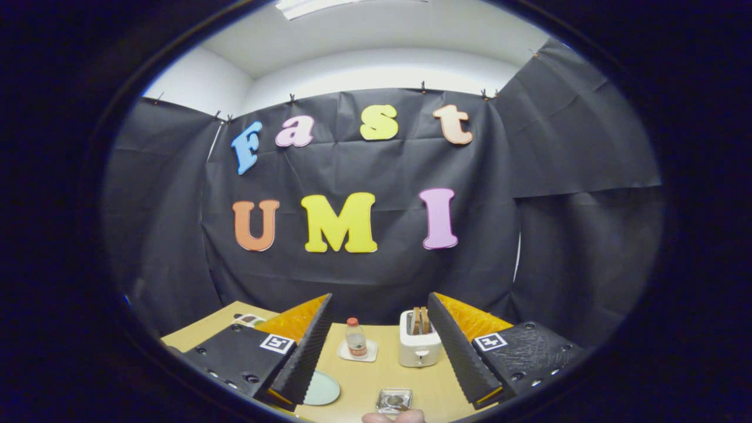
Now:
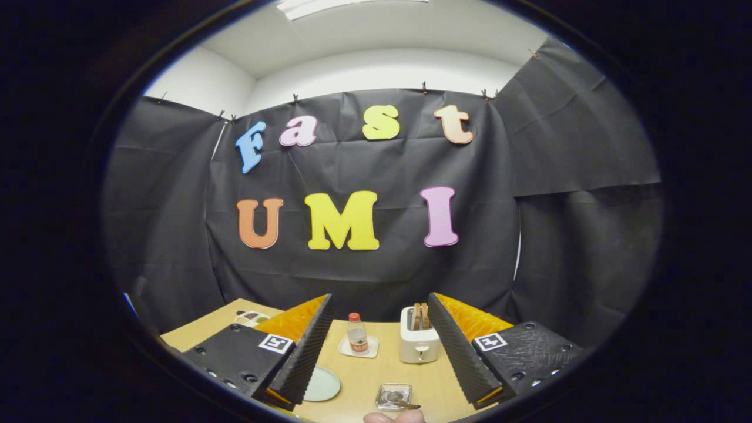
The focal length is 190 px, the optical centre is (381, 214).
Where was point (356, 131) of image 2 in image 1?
[354, 132]
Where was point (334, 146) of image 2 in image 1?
[331, 147]
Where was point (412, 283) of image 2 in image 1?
[411, 286]
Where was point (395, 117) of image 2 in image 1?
[393, 117]
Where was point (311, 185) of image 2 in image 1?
[308, 187]
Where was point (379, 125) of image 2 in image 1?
[377, 125]
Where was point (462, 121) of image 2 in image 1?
[461, 121]
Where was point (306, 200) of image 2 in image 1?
[303, 201]
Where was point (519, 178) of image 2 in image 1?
[519, 180]
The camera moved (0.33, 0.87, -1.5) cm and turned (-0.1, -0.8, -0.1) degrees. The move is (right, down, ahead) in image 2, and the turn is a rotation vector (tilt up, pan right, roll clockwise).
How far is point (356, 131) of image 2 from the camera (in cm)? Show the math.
Match in image 1: (354, 132)
Lens distortion: too large to triangulate
Estimated depth ≈ 82.0 cm
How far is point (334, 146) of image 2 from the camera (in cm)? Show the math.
Match in image 1: (331, 147)
Lens distortion: too large to triangulate
Estimated depth ≈ 82.0 cm
